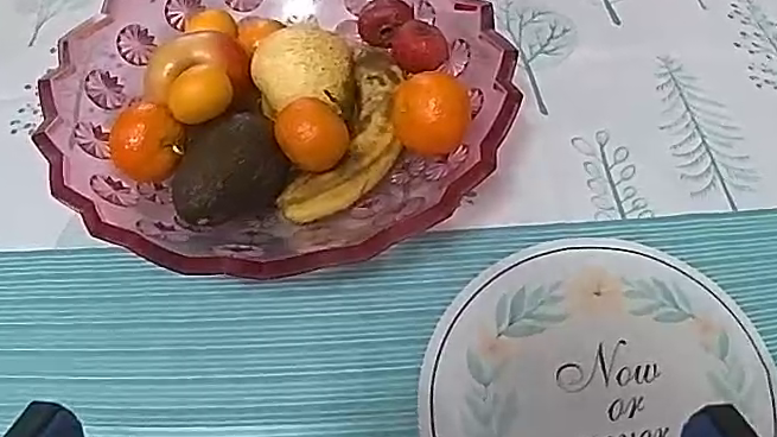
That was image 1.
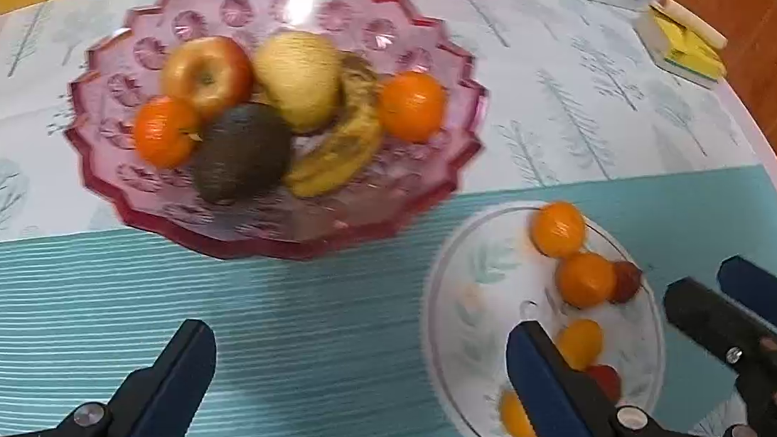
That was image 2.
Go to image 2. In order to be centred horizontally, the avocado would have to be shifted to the right.
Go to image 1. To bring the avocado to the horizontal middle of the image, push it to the right.
